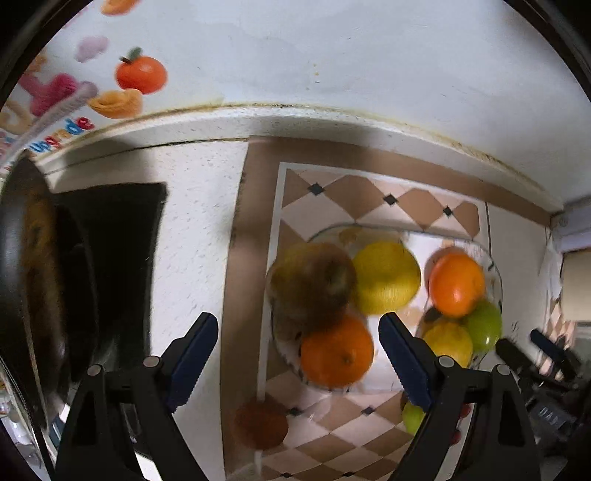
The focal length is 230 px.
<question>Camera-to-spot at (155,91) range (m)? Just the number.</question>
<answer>0.155</answer>
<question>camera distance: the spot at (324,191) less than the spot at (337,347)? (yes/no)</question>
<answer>no</answer>
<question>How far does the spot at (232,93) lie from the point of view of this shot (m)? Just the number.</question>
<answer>0.177</answer>
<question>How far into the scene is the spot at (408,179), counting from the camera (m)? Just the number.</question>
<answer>0.235</answer>
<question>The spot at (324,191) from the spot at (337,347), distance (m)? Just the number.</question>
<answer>0.154</answer>
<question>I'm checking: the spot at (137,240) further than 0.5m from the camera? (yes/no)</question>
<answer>no</answer>
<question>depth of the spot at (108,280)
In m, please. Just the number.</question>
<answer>0.208</answer>
